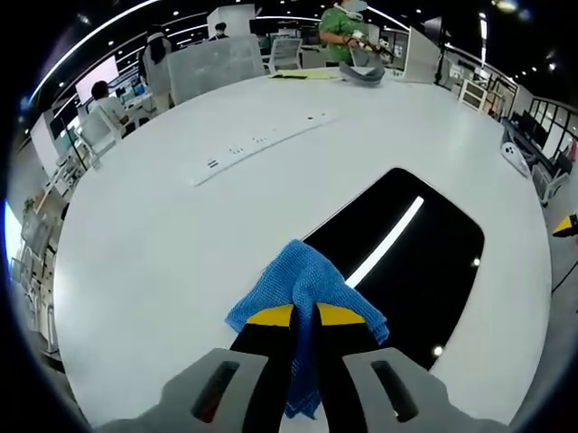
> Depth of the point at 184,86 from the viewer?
59.2 cm
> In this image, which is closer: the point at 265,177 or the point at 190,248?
the point at 190,248
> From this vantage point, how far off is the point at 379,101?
42.2 cm
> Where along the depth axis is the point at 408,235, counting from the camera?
16.7 cm
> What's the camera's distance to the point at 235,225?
18.9 cm
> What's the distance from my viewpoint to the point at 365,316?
10.6 cm
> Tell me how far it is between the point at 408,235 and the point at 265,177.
17.7 cm
